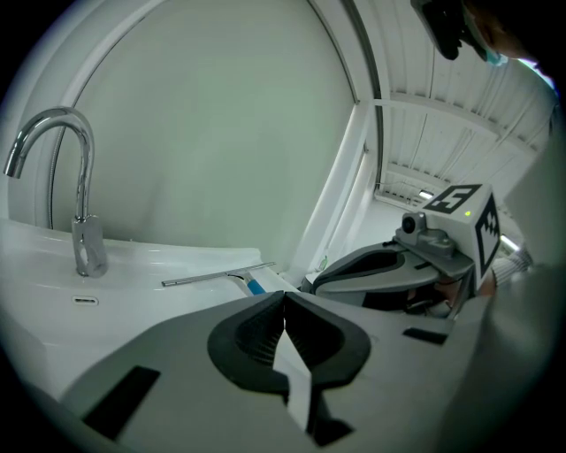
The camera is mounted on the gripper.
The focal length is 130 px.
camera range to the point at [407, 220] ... 114 mm.
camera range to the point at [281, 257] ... 1167 mm.
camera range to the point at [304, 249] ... 1310 mm.
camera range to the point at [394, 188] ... 3130 mm.
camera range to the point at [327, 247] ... 2175 mm.
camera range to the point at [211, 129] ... 401 mm.
